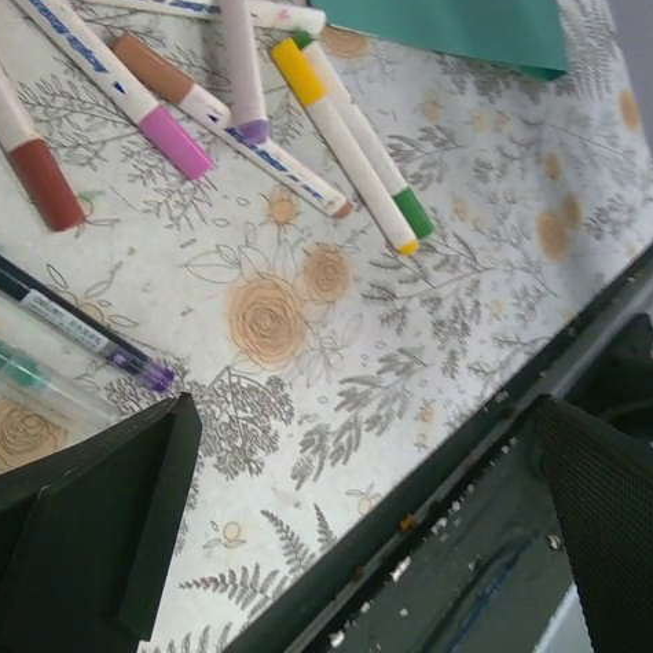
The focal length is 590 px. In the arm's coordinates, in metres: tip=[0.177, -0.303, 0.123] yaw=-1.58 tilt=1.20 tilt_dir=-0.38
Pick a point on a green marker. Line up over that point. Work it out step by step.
Green marker: pixel (355, 120)
Spot straight below the gripper: (169, 413)
Offset right in the picture: about 0.083 m
Offset up in the picture: about 0.150 m
Picture right, in the arm's axes = (cos(yaw), sin(yaw)) = (cos(-1.58), sin(-1.58)) = (-0.009, -1.000)
Picture up, in the arm's axes = (-sin(yaw), cos(yaw)) = (1.000, -0.009)
Move = offset right * picture right + offset up * picture up = 0.083 * (-0.009, -1.000) + 0.150 * (1.000, -0.009) = (0.149, -0.084) m
Goal = tip + move = (0.177, -0.303) + (0.149, -0.084) = (0.326, -0.387) m
Distance to move = sqrt(0.149^2 + (-0.084)^2) = 0.171 m
Lined up before the move (within 0.02 m)? 0.171 >= 0.02, so no
